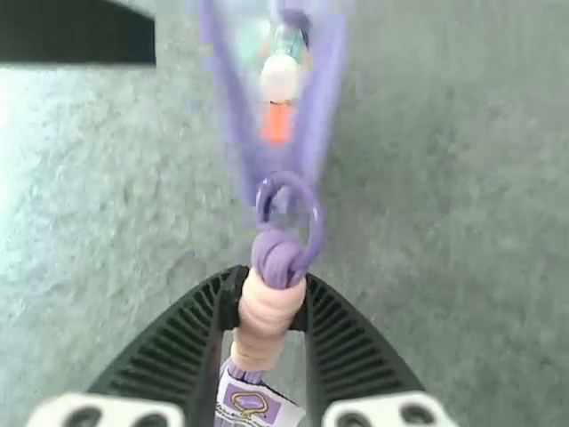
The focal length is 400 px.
Which is more close to camera, the surface at (453,405) or the surface at (156,269)?
The surface at (453,405) is closest.
What's farther from the viewpoint: the surface at (533,384) or the surface at (35,300)?
The surface at (35,300) is the farther one.
Quick one: depth of the surface at (504,213)?
I'd estimate 28.9 centimeters.
Find the distance between the surface at (434,186) and the camera.
30.4 centimeters from the camera.
Quick one: depth of the surface at (86,213)?
About 33.1 centimeters.
